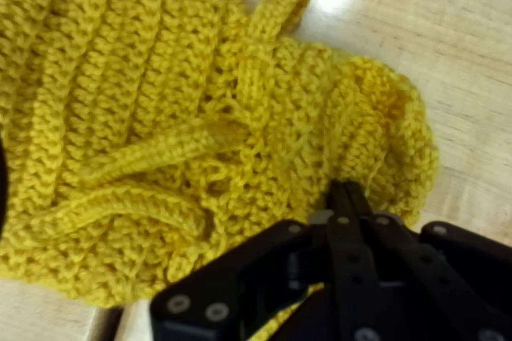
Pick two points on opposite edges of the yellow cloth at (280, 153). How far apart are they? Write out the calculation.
Actual span ≈ 19.7 cm
Endpoints: (6, 153), (436, 153)
Span in pixels = 436 − 6 = 430 px
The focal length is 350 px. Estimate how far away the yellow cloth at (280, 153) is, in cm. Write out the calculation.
Depth = focal length × actual span ÷ span in pixels = 350 × 19.7 ÷ 430 = 16.0 cm
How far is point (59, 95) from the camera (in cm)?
15.6
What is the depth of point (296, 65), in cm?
15.7
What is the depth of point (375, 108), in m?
0.168
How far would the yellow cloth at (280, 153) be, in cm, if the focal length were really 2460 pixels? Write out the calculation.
Depth = focal length × actual span ÷ span in pixels = 2460 × 19.7 ÷ 430 = 112.7 cm
